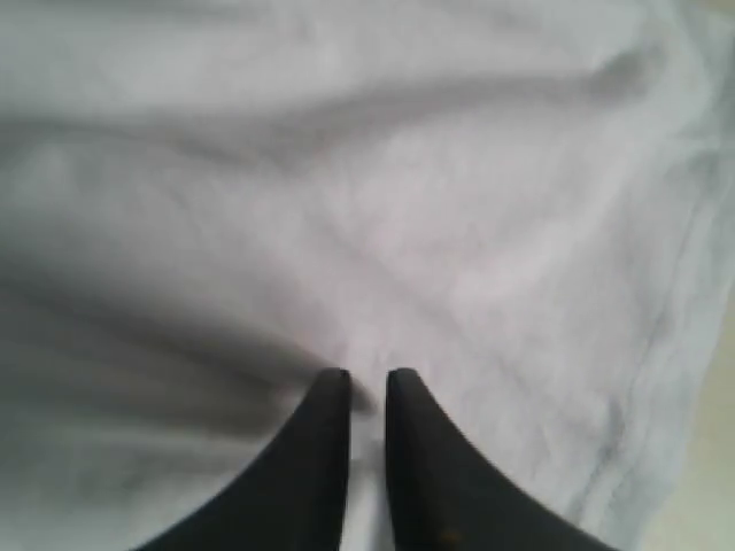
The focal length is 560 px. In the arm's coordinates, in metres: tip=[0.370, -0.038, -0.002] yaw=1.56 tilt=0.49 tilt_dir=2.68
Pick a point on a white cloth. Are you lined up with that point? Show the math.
White cloth: at (476, 194)
Going straight down, the gripper lands at: (339, 386)
Gap right in the image ≈ 0.039 m
Gap up in the image ≈ 0.052 m
Image right, in the arm's axes = (cos(yaw), sin(yaw)) = (cos(1.56), sin(1.56)) = (0.011, 1.000)
Image up, in the arm's axes = (-sin(yaw), cos(yaw)) = (-1.000, 0.011)
Move = gap right × image right + gap up × image up = 0.039 × (0.011, 1.000) + 0.052 × (-1.000, 0.011) = (-0.052, 0.040) m
Target = tip + move = (0.370, -0.038) + (-0.052, 0.040) = (0.318, 0.002) m
Length of the move = √((-0.052)² + 0.040²) = 0.066 m
Lined up (within 0.02 m)? 0.066 ≥ 0.02, so no
